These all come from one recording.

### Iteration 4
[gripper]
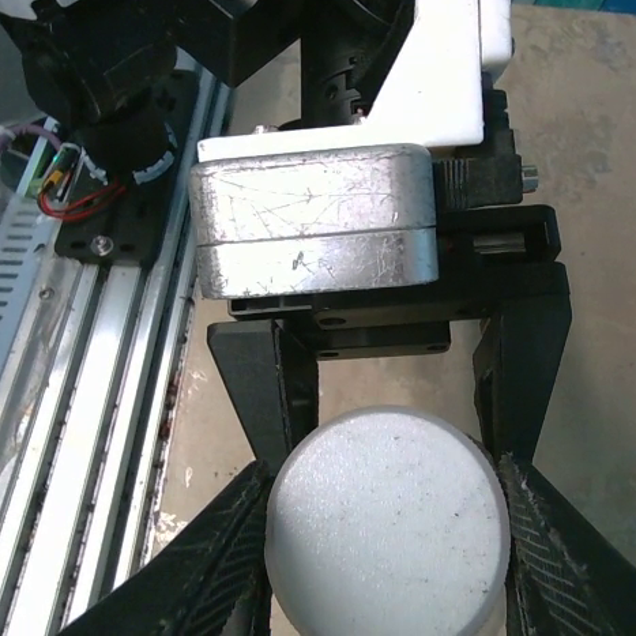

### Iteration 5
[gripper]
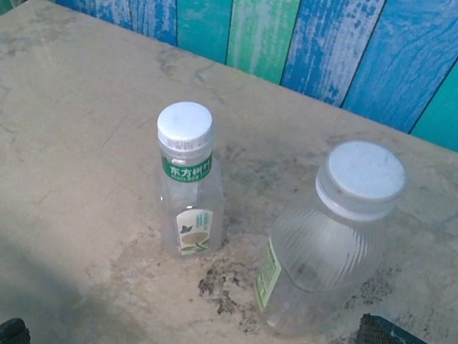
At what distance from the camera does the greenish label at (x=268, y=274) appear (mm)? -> Roughly 269 millimeters

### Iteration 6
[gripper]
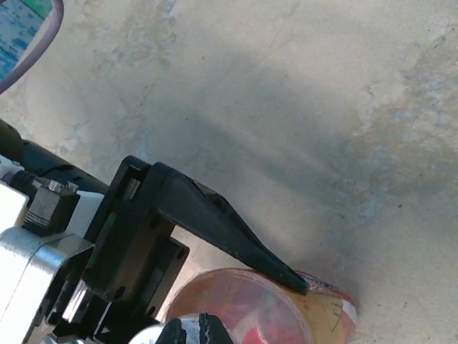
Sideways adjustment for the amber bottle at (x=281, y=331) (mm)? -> 33 millimeters to the right

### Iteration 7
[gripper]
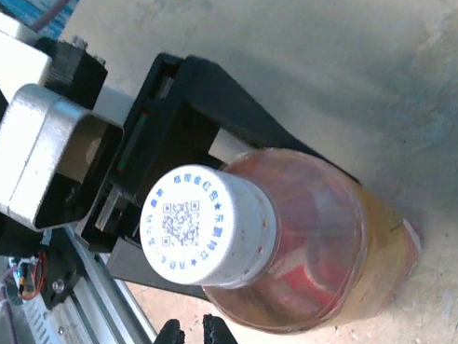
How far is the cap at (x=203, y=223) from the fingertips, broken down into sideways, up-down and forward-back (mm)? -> 2 millimeters to the right, 32 millimeters up, 4 millimeters forward
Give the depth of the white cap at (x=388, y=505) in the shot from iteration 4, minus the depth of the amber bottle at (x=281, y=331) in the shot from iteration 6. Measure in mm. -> -53 millimeters
